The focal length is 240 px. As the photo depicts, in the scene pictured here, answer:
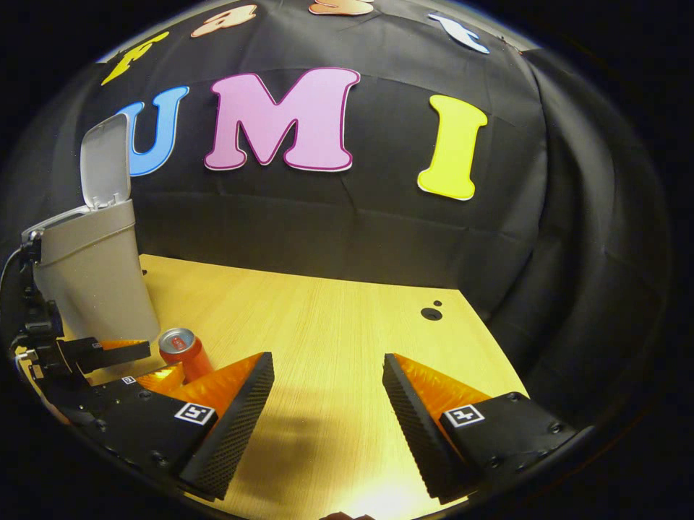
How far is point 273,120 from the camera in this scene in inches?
15.75

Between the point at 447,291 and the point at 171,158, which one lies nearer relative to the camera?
the point at 171,158

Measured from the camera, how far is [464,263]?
628 millimetres

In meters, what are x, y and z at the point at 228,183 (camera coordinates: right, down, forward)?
(-0.279, -0.213, 0.475)

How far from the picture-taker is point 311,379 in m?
0.330

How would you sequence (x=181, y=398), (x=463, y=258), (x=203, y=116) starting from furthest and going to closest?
1. (x=463, y=258)
2. (x=203, y=116)
3. (x=181, y=398)

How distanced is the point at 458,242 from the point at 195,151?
74.0 centimetres

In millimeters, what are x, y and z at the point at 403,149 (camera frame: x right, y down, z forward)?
(131, -279, 453)

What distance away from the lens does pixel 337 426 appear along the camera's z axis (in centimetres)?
24.8

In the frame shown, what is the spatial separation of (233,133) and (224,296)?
447 mm

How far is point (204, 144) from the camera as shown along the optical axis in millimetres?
409

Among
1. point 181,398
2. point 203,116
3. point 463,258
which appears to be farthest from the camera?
point 463,258

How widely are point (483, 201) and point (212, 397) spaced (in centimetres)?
67.0

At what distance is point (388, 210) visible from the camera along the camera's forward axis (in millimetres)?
534

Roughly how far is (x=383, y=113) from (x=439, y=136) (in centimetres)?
14.0

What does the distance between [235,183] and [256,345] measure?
0.417 meters

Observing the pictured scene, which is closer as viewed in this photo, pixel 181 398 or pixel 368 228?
pixel 181 398

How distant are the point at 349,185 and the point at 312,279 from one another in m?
0.311

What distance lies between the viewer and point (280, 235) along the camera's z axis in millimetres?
568

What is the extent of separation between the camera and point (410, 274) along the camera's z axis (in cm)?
64.8

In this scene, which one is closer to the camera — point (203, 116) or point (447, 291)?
point (203, 116)

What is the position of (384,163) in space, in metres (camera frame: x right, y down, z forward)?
(0.089, -0.243, 0.470)

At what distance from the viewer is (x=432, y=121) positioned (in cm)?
41.5
